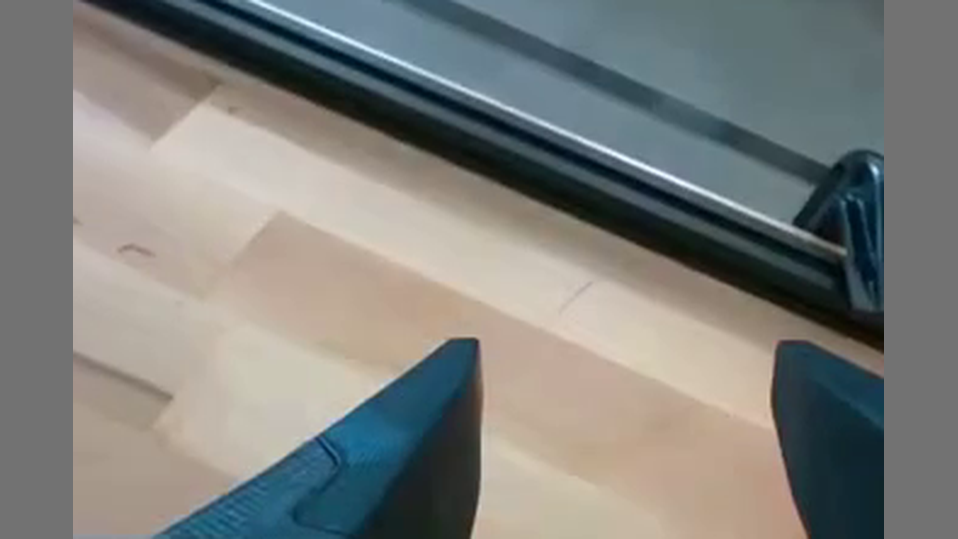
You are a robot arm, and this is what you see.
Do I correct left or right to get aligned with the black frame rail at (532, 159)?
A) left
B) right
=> A) left
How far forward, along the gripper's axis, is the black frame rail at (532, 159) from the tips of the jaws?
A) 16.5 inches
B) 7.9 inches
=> B) 7.9 inches
